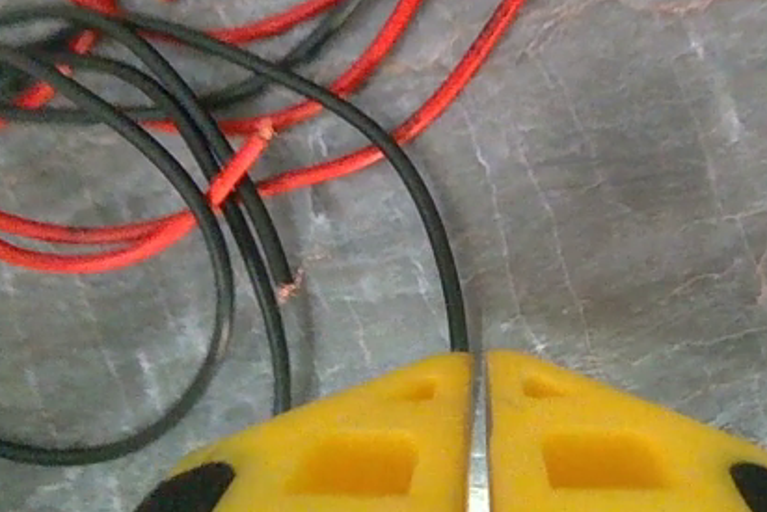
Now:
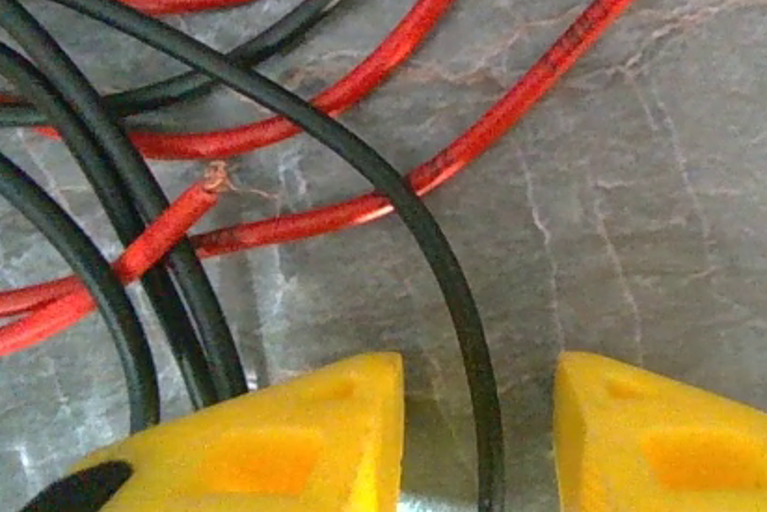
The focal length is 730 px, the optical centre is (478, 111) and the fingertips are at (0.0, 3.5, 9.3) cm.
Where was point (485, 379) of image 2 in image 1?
[451, 277]
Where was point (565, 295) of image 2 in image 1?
[503, 208]
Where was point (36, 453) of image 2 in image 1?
[152, 358]
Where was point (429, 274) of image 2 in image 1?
[410, 202]
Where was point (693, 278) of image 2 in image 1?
[588, 188]
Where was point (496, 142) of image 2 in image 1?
[448, 106]
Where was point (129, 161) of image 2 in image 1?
[212, 131]
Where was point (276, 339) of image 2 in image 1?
[311, 259]
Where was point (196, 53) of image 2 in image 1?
[254, 62]
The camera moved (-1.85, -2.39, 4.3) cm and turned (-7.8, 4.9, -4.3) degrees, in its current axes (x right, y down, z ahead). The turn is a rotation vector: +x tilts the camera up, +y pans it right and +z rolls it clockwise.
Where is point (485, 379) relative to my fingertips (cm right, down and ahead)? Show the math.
Match in image 1: (451, 277)
Lens distortion: small
Without the rotation = (451, 277) rotated by (7.8, -4.9, 4.3) degrees = (381, 171)
Shift in y = 171 - 379 = -208 px
Pixels from centre = 171 - 111 = 60 px
Depth = (focal length × move down - pixels from centre × move ahead) / shift = (730 × (-2.39) - 60 × 4.3) / (-208) = (-1744.7 - 258) / (-208) = -2002.7 / (-208) = 9.6 cm
Right of the camera = (x - centre x) × depth / focal length = (485 - 478) × 9.6 / 730 = 0.1 cm
Down from the camera = (y - centre y) × depth / focal length = (379 - 111) × 9.6 / 730 = 3.5 cm
From the fingertips = (right, down, depth) - fingertips = (0.1, 3.5, 9.6) - (0.0, 3.5, 9.3) = (0.1, 0.0, 0.3) cm
Between the fingers? yes
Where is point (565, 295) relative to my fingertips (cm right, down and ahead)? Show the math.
Match in image 1: (503, 208)
Lens distortion: small
Without the rotation = (503, 208) rotated by (7.8, -4.9, 4.3) degrees = (437, 107)
Shift in y = 107 - 295 = -188 px
Pixels from centre = 107 - 111 = -4 px
Depth = (focal length × move down - pixels from centre × move ahead) / shift = (730 × (-2.39) - (-4) × 4.3) / (-188) = (-1744.7 - (-17.2)) / (-188) = -1727.5 / (-188) = 9.2 cm
Right of the camera = (x - centre x) × depth / focal length = (565 - 478) × 9.2 / 730 = 1.1 cm
Down from the camera = (y - centre y) × depth / focal length = (295 - 111) × 9.2 / 730 = 2.3 cm
From the fingertips = (right, down, depth) - fingertips = (1.1, 2.3, 9.2) - (0.0, 3.5, 9.3) = (1.1, -1.2, -0.1) cm
Between the fingers? maybe
